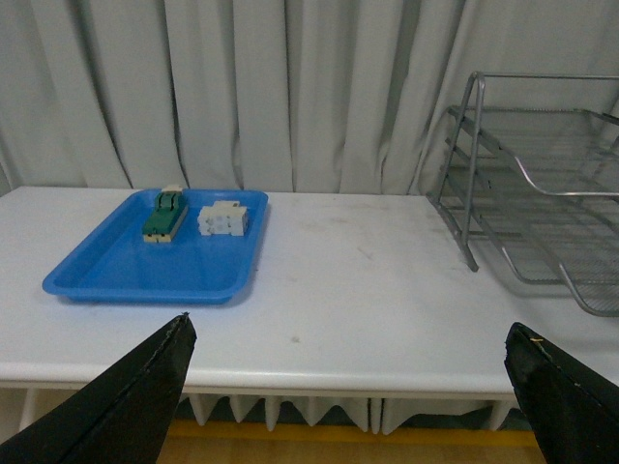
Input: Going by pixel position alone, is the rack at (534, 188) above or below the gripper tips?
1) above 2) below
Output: 1
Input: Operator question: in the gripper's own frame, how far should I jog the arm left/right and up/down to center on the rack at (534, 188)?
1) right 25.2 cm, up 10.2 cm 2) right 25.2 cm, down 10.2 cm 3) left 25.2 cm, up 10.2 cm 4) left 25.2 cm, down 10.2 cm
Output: 2
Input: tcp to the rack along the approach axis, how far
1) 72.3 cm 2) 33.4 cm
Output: 2
